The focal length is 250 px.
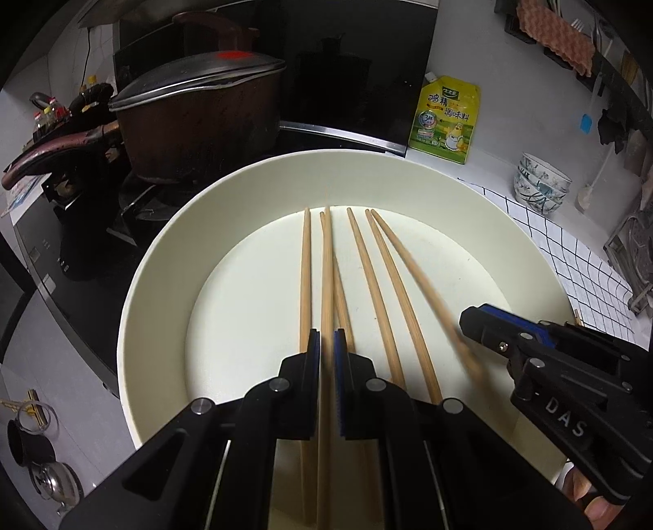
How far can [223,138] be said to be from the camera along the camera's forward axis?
176 mm

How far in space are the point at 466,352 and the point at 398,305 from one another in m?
0.061

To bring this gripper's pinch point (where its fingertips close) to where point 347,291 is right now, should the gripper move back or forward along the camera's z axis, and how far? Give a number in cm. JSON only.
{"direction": "forward", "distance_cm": 4.6}

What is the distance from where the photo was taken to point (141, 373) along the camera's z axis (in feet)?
0.282

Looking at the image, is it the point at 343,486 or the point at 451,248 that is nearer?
the point at 343,486

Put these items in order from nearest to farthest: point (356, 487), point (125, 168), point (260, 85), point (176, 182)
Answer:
1. point (356, 487)
2. point (260, 85)
3. point (176, 182)
4. point (125, 168)

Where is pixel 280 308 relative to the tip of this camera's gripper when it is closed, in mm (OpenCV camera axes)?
(-30, -11, 35)

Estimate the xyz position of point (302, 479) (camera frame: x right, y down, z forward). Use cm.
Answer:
(-1.3, 10.9, 9.9)

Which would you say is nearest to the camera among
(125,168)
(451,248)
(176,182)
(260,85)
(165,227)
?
(165,227)

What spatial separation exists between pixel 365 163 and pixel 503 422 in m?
0.239

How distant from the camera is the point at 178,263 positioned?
0.138 m

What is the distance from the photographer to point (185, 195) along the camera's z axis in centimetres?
20.2

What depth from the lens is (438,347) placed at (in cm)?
15.6

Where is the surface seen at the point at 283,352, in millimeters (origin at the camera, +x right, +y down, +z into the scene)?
(-26, 49, 147)

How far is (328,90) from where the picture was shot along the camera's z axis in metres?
0.366

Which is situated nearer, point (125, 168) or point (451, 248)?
point (451, 248)

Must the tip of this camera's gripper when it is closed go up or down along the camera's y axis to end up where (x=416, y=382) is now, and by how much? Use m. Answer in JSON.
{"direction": "down", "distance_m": 0.034}

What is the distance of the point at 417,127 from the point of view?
401mm

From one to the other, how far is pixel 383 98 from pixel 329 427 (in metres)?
0.462

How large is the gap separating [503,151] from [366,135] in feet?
0.981

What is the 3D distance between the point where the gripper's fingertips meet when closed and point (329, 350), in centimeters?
2.0

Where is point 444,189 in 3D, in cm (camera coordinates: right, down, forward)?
(10.9, -7.8, 20.4)

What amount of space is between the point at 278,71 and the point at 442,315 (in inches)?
9.93

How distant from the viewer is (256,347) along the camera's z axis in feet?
0.481

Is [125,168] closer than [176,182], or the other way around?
[176,182]

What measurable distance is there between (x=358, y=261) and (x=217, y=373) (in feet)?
0.427

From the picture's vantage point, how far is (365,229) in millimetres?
218
